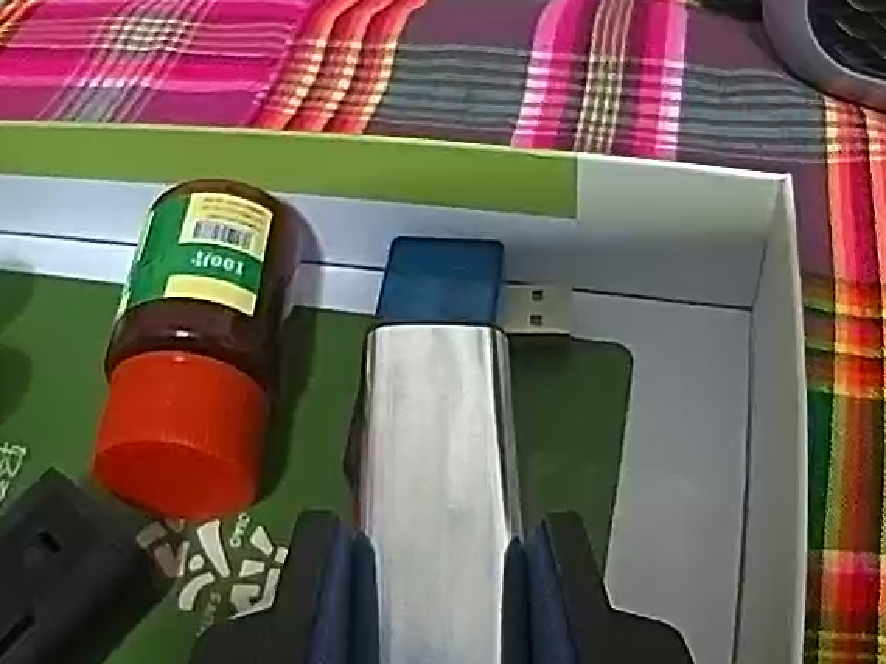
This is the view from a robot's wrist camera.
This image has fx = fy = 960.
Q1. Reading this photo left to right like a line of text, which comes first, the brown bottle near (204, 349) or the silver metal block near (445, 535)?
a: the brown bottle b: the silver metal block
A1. a

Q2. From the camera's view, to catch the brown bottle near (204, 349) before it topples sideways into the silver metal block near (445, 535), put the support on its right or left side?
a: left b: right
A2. b

